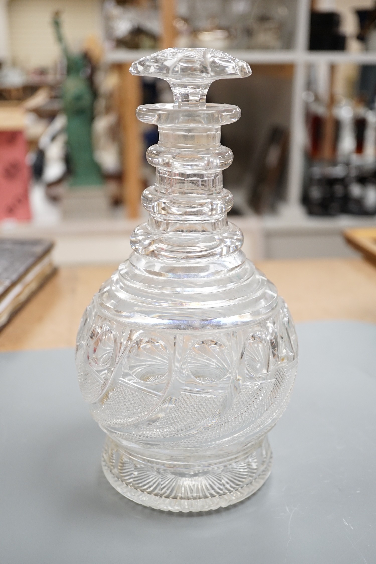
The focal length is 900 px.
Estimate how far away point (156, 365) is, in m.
0.536
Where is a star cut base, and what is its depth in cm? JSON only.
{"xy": [186, 478], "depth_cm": 54.4}
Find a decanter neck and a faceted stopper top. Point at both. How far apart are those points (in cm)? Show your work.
Decanter neck: pixel (187, 186), depth ~ 52.3 cm
Faceted stopper top: pixel (190, 71), depth ~ 50.5 cm
Gap across the image ~ 6.3 cm
Depth gap = 52.3 - 50.5 = 1.8 cm
Total distance = sqrt(gap across the image**2 + depth gap**2) = sqrt(6.3**2 + 1.8**2) = 6.6 cm
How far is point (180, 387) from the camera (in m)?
0.515
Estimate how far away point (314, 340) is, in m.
0.779
